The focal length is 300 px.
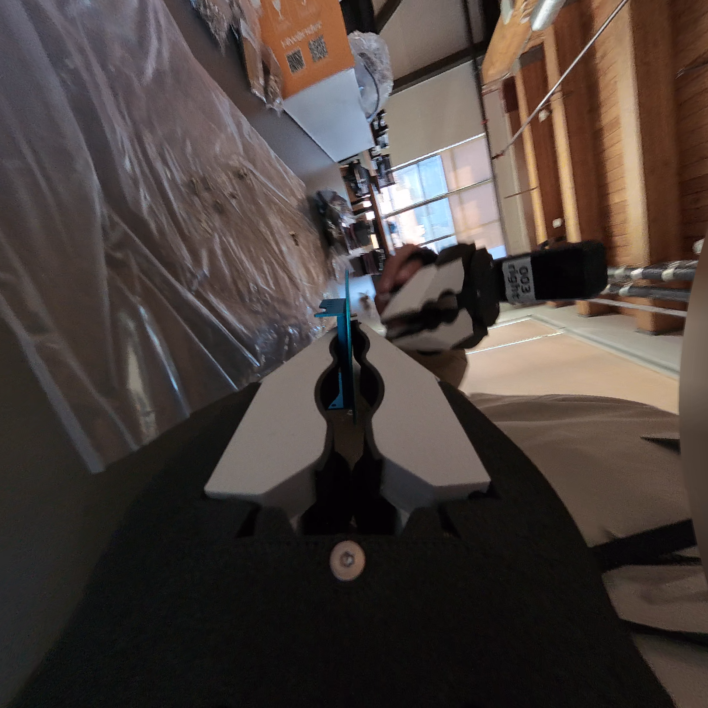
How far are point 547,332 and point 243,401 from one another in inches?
206.85

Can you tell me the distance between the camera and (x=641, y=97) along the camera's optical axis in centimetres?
267.8

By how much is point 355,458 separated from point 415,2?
25.316 ft

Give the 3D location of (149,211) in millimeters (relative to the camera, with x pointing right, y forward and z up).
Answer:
(-80, 116, 56)

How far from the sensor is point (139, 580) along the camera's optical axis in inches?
1.98

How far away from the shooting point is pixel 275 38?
0.292 m

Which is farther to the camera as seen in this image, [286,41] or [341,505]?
[286,41]

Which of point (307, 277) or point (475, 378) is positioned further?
point (475, 378)

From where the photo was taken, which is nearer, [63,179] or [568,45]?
[63,179]

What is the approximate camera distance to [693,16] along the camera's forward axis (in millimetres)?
2364

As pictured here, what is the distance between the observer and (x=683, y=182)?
9.172ft

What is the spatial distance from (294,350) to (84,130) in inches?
5.71

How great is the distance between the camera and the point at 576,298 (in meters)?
0.235

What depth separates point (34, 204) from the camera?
79 mm

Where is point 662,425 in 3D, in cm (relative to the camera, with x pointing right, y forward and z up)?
(26.4, 25.4, -6.1)

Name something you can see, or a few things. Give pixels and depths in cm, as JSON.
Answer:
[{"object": "small blue bracket", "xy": [330, 307], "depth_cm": 12.7}]

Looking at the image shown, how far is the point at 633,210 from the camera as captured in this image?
9.971 feet

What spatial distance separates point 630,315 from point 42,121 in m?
5.346
